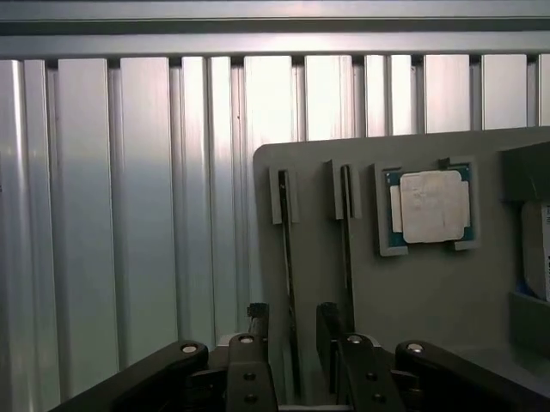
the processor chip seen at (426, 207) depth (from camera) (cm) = 20.4
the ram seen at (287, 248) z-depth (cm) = 21.2
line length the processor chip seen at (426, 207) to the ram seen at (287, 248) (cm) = 8.8
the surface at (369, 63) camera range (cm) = 22.4
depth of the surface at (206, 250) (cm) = 22.2
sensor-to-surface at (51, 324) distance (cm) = 21.8
